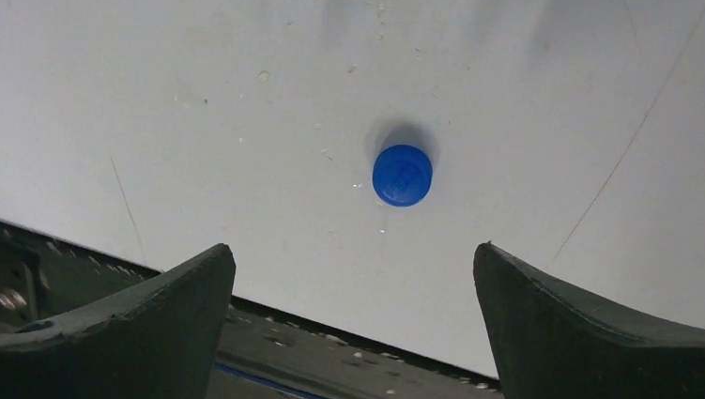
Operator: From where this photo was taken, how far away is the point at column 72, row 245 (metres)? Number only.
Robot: 0.269
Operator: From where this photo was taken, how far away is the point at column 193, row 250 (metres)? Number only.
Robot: 0.254
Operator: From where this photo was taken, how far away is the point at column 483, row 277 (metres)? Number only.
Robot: 0.138
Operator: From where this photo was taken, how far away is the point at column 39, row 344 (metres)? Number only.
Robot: 0.065
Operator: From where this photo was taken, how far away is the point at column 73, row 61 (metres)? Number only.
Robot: 0.215
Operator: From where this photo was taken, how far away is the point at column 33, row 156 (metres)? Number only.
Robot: 0.245
